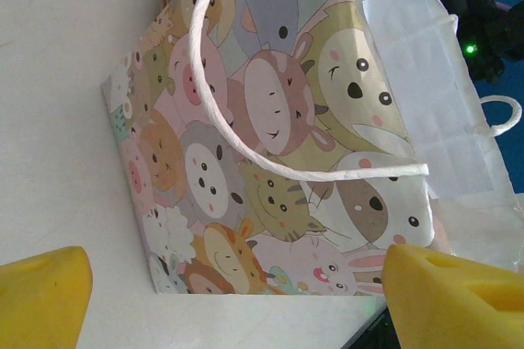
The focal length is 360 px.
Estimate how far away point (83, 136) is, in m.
0.33
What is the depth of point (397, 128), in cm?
14.5
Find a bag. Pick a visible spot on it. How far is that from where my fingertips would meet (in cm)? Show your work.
Where the fingertips would meet: pixel (236, 264), depth ≈ 9.4 cm
Bag: pixel (273, 151), depth ≈ 19.1 cm
Ahead = object depth - fingertip depth = 19.1 - 9.4 = 9.7 cm
Right of the fingertips ≈ 2.1 cm
Down from the fingertips ≈ -2.4 cm
Total distance = sqrt(ahead^2 + right^2 + down^2) = sqrt(9.7^2 + 2.1^2 + (-2.4)^2) = 10.2 cm
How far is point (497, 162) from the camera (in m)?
0.23
